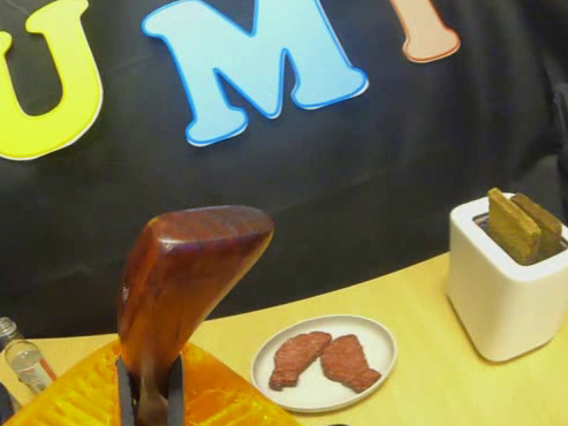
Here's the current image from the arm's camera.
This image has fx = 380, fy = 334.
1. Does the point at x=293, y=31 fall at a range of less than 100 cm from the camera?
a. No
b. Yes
b.
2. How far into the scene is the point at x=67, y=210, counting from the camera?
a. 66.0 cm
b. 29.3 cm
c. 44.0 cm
a.
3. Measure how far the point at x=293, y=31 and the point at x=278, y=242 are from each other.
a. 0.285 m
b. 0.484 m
b.
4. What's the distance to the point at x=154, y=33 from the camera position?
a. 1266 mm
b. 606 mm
b.
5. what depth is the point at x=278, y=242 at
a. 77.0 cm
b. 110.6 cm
a.
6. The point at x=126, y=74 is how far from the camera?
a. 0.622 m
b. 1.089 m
a.
